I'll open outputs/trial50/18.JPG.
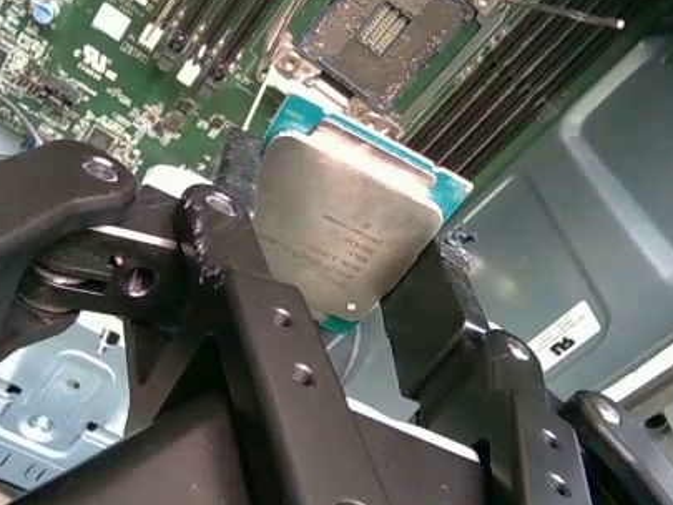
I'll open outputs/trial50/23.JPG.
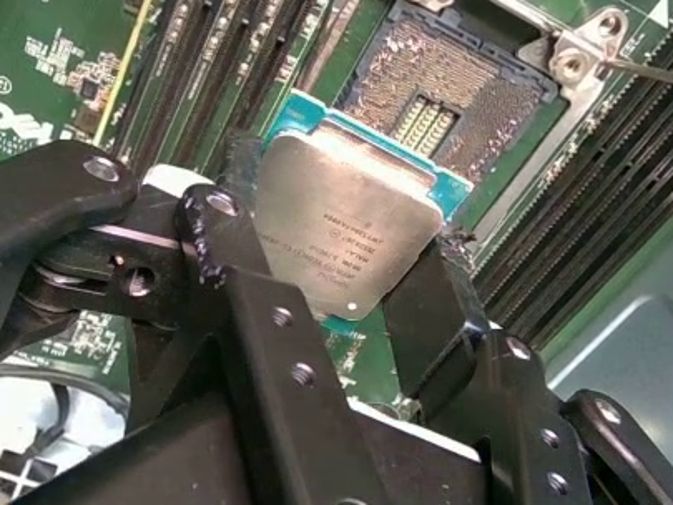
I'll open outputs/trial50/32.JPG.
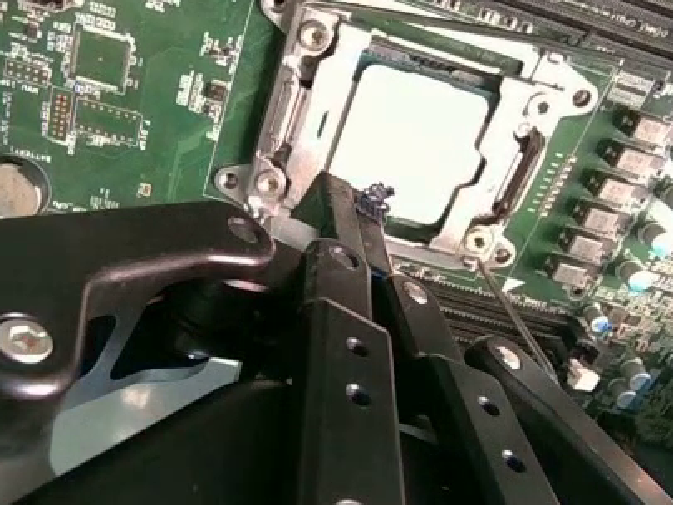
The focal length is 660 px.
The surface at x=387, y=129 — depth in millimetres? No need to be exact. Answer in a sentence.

The surface at x=387, y=129 sits about 194 millimeters away.

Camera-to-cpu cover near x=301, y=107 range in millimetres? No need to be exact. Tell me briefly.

Roughly 191 millimeters from the viewpoint.

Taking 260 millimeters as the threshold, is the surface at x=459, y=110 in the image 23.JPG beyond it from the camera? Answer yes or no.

no

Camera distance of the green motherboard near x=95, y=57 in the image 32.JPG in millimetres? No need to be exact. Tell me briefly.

Estimated at 187 millimeters.

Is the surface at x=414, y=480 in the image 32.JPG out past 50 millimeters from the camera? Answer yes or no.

yes

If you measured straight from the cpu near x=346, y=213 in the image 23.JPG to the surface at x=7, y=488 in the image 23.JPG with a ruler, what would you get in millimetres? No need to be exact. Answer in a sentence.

It's about 210 millimeters.

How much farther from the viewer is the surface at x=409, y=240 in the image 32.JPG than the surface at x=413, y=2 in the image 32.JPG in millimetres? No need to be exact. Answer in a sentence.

Depth difference is 33 millimeters.

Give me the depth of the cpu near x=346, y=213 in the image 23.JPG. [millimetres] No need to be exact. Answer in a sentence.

I'd estimate 142 millimeters.

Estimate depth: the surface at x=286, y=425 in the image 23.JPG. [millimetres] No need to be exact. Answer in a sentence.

That's 68 millimeters.

